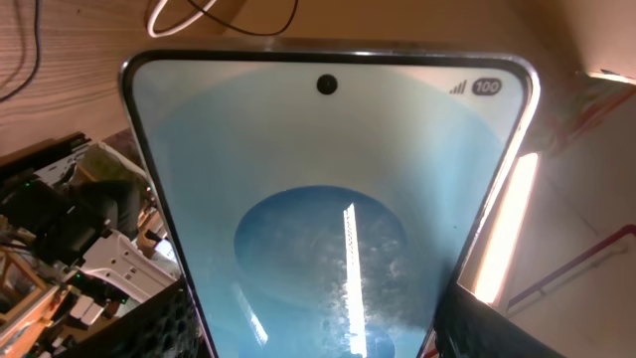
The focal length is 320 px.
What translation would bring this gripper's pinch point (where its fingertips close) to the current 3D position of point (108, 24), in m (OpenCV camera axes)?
(-0.265, -0.231, 0.308)

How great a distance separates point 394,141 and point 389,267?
35 millimetres

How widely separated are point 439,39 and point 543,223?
2.251 meters

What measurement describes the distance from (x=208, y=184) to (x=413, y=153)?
44mm

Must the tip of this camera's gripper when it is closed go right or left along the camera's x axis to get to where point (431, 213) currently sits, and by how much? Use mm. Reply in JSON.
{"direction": "right", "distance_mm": 27}

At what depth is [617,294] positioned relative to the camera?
2019 mm

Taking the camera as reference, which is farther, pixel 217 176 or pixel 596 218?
pixel 596 218

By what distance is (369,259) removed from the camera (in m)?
0.081

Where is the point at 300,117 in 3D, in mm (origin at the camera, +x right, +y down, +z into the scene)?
(-4, -12, 63)

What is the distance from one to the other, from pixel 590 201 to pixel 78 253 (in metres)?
2.929

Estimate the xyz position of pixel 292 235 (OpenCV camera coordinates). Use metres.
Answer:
(-0.006, 0.013, 0.078)

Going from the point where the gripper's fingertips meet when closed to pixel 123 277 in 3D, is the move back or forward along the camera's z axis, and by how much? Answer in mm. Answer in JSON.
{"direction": "forward", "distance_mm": 343}

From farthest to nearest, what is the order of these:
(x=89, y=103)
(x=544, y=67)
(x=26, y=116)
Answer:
1. (x=544, y=67)
2. (x=89, y=103)
3. (x=26, y=116)

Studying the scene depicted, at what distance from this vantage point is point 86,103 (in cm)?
50.4

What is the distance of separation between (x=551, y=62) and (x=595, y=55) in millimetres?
95

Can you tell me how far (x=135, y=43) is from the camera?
494mm

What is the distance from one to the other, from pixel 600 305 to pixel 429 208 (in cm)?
277.5

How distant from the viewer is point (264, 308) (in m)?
0.090

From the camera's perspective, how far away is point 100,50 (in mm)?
430

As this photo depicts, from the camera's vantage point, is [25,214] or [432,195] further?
[25,214]

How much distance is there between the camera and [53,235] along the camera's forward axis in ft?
1.440

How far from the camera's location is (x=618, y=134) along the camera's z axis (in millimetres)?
2326

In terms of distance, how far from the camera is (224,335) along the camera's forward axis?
0.094 meters

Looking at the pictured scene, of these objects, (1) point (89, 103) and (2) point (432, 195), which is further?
(1) point (89, 103)

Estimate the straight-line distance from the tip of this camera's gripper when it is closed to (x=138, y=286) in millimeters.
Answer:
439

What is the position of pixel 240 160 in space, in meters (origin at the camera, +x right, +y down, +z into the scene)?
(-0.016, -0.004, 0.068)

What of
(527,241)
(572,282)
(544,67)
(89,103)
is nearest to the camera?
(89,103)
